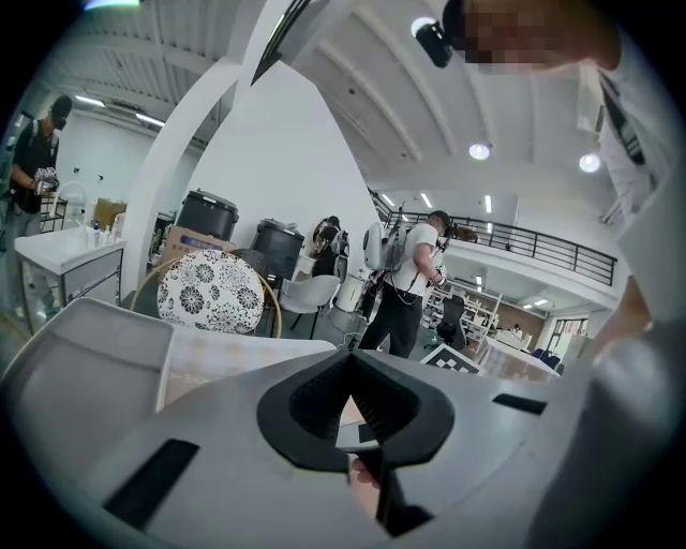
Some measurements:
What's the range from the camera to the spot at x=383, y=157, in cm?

593.6

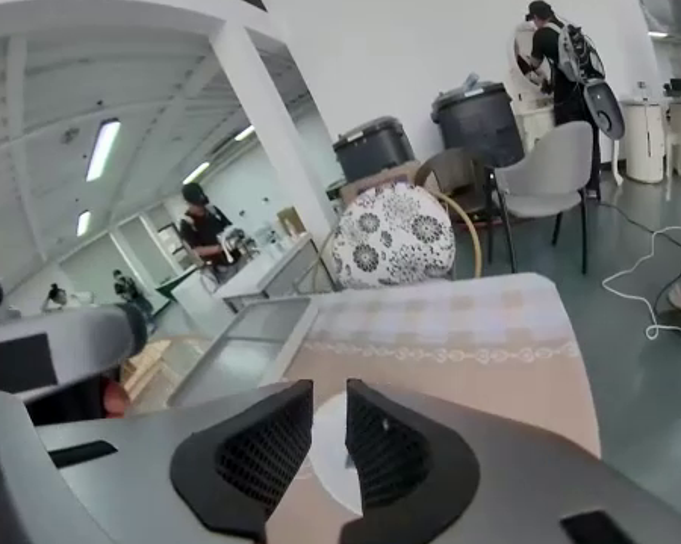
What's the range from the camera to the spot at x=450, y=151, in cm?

128.3

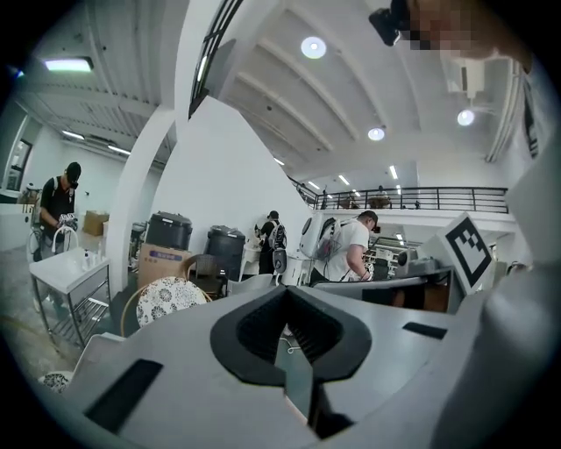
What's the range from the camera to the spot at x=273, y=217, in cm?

252.9

